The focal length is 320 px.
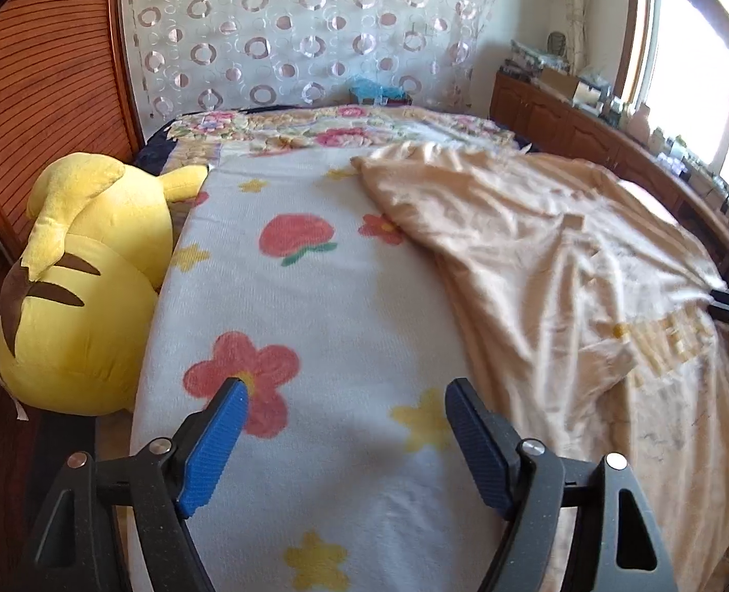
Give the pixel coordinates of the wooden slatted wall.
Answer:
(19, 112)

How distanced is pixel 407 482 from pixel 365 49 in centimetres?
203.7

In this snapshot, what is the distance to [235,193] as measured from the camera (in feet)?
0.742

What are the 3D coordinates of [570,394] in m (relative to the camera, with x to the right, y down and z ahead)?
(0.104, 0.048, 0.129)

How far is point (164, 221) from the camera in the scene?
0.393 metres

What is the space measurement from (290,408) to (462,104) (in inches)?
88.84

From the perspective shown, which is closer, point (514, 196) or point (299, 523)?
point (299, 523)

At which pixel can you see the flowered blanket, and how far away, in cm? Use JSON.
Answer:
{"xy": [302, 317], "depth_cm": 15.3}

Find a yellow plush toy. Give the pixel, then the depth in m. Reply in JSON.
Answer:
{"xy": [81, 287], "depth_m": 0.247}

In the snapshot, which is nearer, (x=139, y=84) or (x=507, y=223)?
(x=507, y=223)

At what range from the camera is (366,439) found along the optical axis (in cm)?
11.6

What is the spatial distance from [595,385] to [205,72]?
2052mm

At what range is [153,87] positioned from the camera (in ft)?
4.118

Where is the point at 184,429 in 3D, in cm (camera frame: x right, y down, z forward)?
(-5.3, 4.0, 7.8)

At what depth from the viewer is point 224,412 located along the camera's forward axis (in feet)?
0.302

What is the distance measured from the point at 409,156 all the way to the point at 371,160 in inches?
1.89

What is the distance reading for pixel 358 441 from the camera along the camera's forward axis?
0.115 meters

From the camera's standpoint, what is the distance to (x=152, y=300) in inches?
14.00

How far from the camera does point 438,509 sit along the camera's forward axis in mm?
98

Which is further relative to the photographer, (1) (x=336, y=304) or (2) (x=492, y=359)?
(1) (x=336, y=304)
